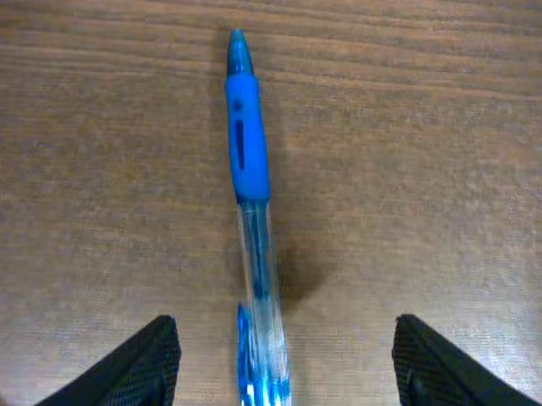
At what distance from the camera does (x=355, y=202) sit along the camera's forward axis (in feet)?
0.407

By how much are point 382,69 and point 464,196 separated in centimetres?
5.3

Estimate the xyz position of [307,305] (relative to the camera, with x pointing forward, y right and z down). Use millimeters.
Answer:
(122, 12, 34)

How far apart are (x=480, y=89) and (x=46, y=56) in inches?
6.04

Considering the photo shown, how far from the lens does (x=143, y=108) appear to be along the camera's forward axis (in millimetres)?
129

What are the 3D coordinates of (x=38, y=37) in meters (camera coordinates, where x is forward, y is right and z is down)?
(0.133, -0.082, -0.058)

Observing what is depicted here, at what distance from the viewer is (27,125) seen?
131 millimetres

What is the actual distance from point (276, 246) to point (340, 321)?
3.3 cm

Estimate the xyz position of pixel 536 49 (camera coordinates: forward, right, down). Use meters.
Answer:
(0.126, 0.096, -0.056)

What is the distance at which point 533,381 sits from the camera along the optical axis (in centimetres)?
11.7

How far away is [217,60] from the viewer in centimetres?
13.0

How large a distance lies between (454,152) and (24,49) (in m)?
0.155

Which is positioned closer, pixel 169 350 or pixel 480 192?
pixel 169 350

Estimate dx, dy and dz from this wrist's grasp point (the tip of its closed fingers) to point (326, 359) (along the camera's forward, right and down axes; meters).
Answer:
(0.026, 0.014, 0.018)

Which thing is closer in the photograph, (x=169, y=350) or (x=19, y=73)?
(x=169, y=350)

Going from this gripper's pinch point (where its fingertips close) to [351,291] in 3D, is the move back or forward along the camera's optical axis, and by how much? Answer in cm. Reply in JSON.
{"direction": "forward", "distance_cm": 2.7}

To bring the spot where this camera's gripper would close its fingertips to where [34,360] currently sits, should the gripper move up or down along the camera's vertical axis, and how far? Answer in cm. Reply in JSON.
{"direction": "down", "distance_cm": 1.8}

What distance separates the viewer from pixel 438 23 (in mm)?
128

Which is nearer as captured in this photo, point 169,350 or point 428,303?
point 169,350

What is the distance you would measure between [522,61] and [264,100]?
9.3cm

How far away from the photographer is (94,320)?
0.409 ft

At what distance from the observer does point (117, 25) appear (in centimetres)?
13.2

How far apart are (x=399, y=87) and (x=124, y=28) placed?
99 millimetres

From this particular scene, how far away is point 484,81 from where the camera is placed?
125 mm

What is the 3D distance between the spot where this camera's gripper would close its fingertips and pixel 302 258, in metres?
0.033
